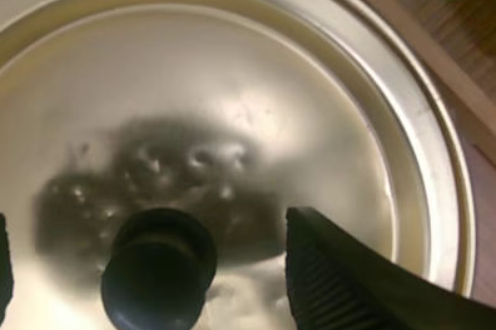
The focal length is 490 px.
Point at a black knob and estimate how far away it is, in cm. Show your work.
Pixel: (159, 275)
Opposite edges: (111, 258), (206, 293)
Size in pixels = sqrt((206 - 111)^2 + (293 - 258)^2) = 101 px
Real size ≈ 2.3 cm
Distance = focal length * real size / size in pixels = 490 * 2.3 / 101 = 11.2 cm
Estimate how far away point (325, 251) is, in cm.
9.2
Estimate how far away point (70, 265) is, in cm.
13.4
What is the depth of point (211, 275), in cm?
12.6
